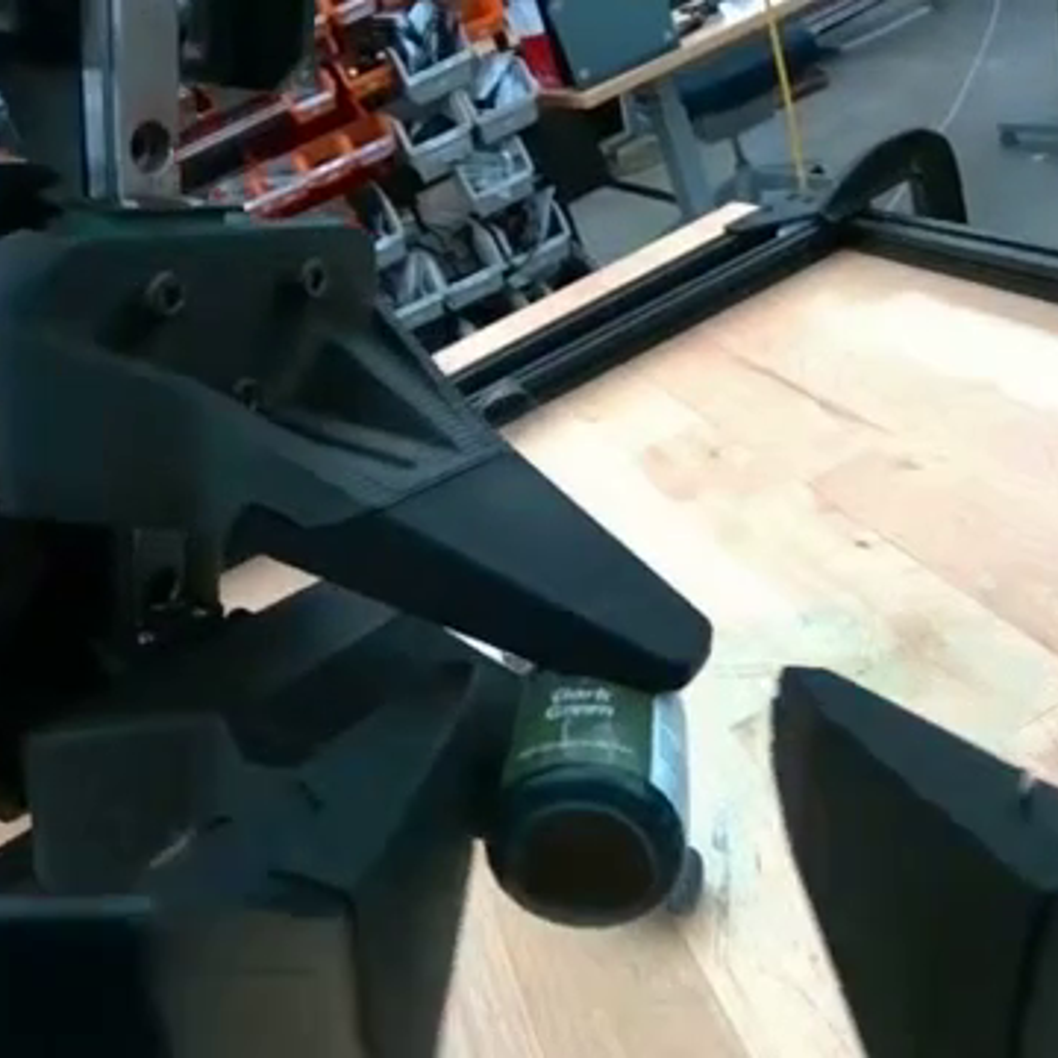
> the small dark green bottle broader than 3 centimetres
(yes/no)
no
